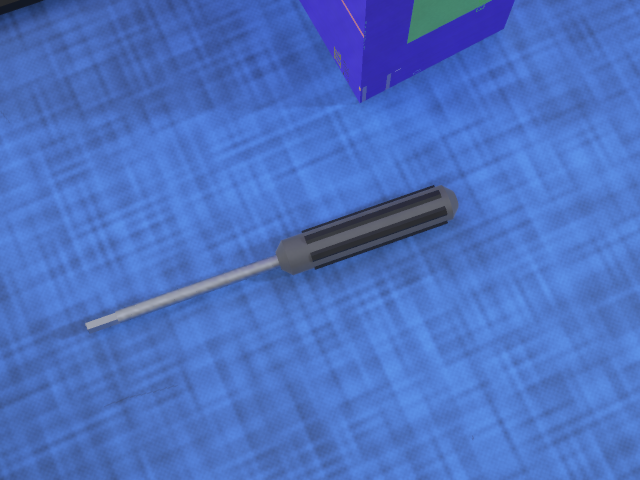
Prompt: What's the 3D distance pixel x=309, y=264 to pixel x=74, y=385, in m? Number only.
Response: 0.083

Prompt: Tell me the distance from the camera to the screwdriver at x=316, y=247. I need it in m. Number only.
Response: 0.295

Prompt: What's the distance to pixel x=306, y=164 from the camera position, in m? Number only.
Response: 0.314

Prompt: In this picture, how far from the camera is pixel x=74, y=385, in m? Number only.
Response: 0.299

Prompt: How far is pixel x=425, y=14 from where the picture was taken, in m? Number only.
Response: 0.276

